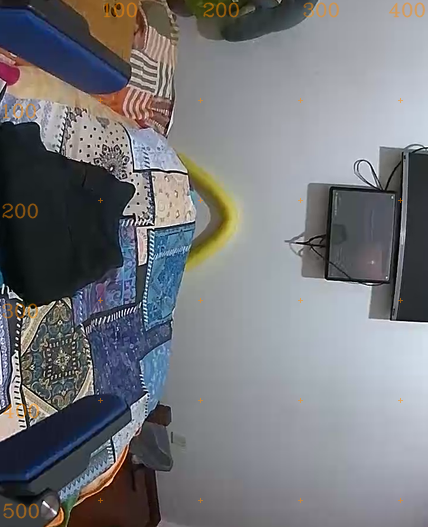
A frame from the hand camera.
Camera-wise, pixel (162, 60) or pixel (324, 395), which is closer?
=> pixel (162, 60)
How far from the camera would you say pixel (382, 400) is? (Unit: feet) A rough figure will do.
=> about 5 ft
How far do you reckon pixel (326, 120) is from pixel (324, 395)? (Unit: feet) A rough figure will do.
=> about 4 ft
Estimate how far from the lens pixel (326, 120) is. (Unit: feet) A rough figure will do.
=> about 5 ft
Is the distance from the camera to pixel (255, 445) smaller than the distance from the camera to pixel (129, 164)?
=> no
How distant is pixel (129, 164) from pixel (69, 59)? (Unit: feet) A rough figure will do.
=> about 2 ft
